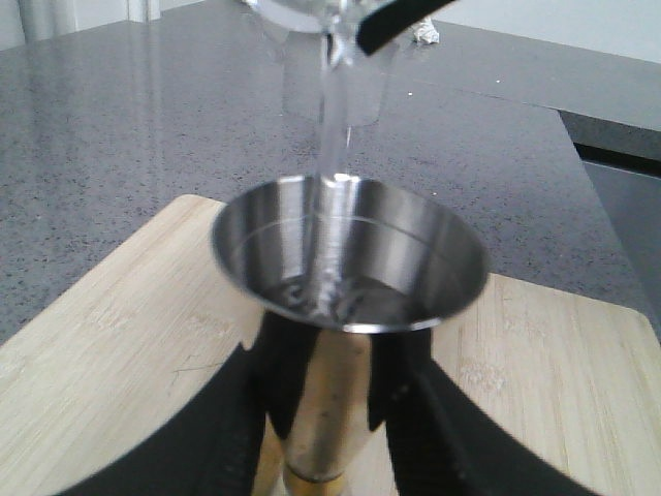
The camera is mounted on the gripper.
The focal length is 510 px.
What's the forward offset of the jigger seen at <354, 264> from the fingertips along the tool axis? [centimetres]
0.6 centimetres
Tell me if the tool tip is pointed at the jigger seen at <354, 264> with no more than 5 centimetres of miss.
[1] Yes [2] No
[1] Yes
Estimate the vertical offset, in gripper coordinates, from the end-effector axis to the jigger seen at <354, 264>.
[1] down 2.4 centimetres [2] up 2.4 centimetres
[2] up 2.4 centimetres
